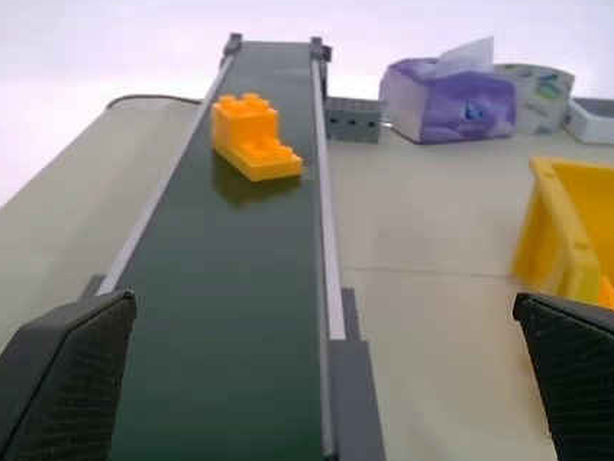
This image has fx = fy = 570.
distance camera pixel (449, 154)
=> 598mm
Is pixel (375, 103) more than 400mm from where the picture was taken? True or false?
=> True
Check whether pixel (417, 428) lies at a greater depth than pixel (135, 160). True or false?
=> False
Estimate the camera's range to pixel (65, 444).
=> 69mm
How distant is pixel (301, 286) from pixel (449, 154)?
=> 412mm
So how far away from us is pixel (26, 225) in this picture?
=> 418mm
